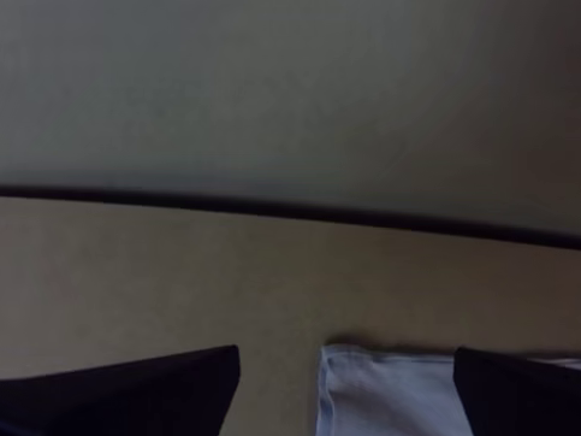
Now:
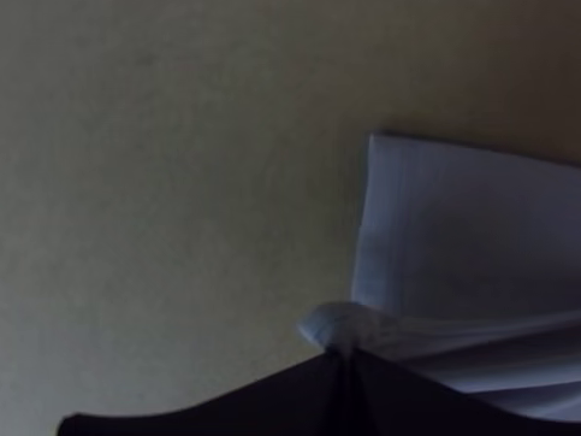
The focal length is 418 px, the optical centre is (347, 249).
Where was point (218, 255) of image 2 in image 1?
out of view
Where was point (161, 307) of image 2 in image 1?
out of view
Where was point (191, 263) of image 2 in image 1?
out of view
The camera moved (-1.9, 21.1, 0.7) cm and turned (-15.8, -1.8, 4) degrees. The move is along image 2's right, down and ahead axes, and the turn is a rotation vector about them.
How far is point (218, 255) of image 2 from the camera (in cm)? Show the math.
Match in image 1: out of view, so can't triangulate
Depth: about 17.4 cm
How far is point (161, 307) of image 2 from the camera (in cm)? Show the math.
Match in image 1: out of view, so can't triangulate
Depth: about 16.9 cm
